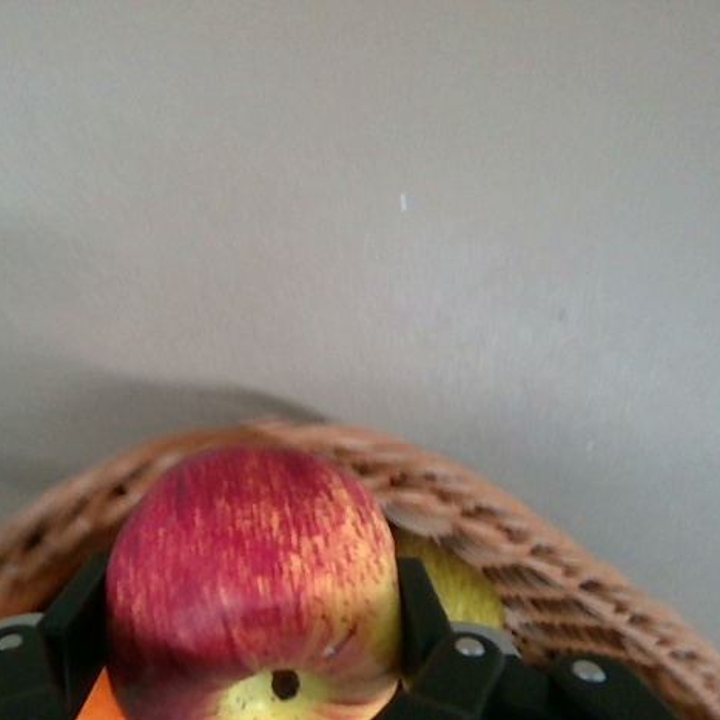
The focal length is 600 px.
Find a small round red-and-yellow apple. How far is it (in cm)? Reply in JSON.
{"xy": [253, 592], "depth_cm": 11.6}
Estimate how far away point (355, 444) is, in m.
0.183
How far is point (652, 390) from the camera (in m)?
0.262
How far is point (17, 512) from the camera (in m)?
0.233
